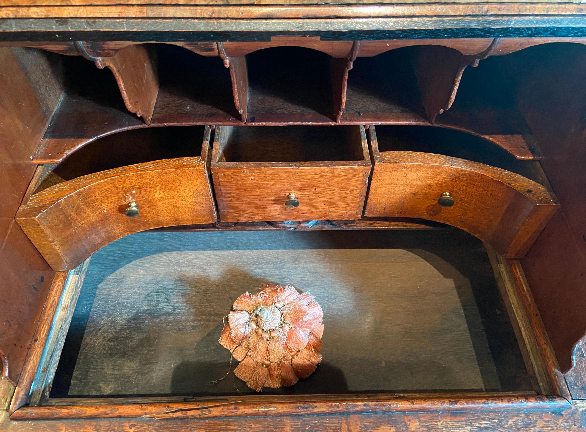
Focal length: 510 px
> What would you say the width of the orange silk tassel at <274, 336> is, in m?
Approximately 0.123 m.
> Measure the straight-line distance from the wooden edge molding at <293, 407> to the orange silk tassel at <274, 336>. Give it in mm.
Approximately 113 mm.
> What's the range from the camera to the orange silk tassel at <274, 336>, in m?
Estimated at 0.621 m.
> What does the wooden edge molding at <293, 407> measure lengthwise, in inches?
Looks like 22.2 in.
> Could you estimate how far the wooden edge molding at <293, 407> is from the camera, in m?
That's 0.520 m.
